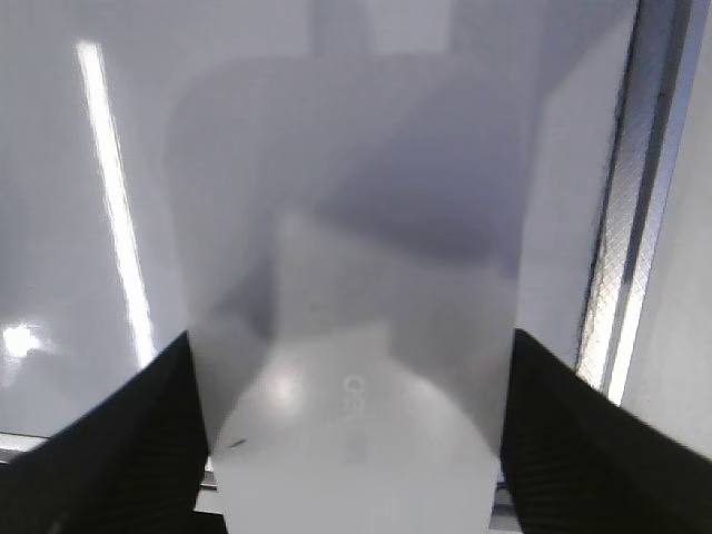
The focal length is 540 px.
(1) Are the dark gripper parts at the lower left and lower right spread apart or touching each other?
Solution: Spread apart
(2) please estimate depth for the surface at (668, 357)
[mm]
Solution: 206
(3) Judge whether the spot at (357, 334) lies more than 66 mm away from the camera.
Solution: yes
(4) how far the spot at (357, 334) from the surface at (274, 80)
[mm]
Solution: 47
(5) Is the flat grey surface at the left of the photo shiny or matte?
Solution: Shiny
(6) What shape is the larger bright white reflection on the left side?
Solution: A long, thin strip
